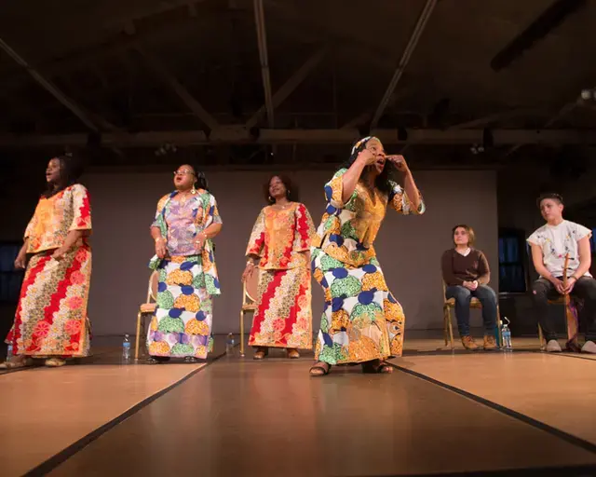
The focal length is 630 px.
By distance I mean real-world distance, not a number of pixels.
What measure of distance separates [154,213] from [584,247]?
6.78 m

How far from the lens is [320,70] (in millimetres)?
8992

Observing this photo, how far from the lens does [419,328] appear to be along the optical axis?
9641 millimetres

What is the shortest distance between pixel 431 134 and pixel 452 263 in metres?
3.56

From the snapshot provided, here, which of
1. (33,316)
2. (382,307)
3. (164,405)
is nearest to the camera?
(164,405)

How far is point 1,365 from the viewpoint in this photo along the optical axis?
3.94 meters

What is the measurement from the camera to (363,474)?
127 centimetres

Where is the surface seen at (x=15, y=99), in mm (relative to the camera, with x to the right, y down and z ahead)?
(-3701, -1823, 8250)

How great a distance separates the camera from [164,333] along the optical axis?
424 centimetres

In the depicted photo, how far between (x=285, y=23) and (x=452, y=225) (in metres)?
4.18

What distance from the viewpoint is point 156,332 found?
4.25 meters

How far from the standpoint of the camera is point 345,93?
9445mm

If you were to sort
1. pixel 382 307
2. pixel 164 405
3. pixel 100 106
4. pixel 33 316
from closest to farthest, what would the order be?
pixel 164 405 → pixel 382 307 → pixel 33 316 → pixel 100 106

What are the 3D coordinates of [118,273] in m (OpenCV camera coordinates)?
(-2.77, 0.54, 9.72)

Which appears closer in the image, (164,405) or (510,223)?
(164,405)

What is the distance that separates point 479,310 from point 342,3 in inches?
204

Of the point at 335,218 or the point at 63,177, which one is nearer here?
the point at 335,218

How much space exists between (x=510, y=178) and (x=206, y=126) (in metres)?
5.72

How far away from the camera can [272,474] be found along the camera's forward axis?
1286mm

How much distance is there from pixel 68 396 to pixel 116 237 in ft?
24.9

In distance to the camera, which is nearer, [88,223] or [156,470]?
[156,470]

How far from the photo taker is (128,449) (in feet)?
5.05

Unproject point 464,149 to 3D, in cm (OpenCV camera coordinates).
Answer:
(275, -147, 1041)
